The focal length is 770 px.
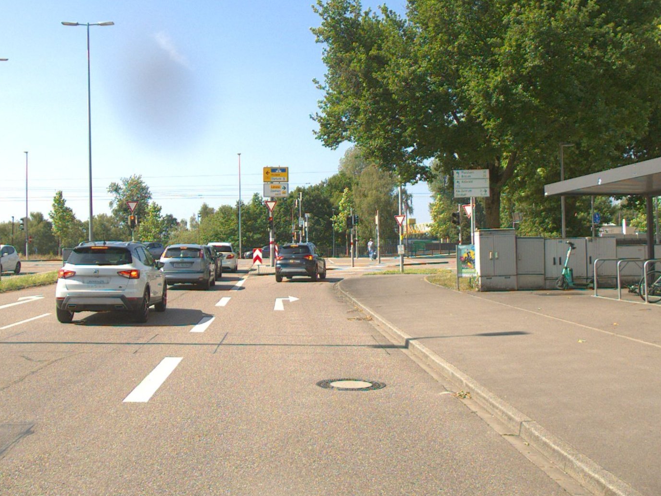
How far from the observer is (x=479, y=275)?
21307 mm

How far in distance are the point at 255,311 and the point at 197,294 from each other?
6390mm

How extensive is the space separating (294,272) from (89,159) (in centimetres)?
1430

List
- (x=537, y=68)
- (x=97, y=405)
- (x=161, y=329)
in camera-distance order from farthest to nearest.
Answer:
(x=537, y=68), (x=161, y=329), (x=97, y=405)

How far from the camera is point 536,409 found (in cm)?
682

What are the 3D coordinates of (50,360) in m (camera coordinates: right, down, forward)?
(-3.74, 1.43, 10.22)

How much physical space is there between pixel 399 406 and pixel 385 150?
1813cm

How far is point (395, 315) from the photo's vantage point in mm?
15656

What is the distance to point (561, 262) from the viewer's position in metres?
21.5

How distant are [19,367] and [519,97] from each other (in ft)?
49.1

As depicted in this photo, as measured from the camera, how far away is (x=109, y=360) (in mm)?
10267

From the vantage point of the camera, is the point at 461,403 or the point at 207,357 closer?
the point at 461,403

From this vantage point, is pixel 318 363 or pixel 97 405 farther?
pixel 318 363

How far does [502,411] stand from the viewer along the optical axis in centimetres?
714

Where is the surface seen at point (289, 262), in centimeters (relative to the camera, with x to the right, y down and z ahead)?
(-167, 57, 3106)

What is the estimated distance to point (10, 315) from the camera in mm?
16643

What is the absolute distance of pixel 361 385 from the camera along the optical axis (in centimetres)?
862

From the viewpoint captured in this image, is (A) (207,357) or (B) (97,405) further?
(A) (207,357)

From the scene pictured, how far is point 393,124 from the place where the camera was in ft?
84.3

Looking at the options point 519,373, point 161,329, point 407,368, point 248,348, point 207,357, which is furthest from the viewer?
point 161,329

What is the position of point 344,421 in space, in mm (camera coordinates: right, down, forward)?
(118, 1461, 6848)

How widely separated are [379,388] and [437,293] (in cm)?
1307

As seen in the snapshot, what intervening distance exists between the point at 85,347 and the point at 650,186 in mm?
12886
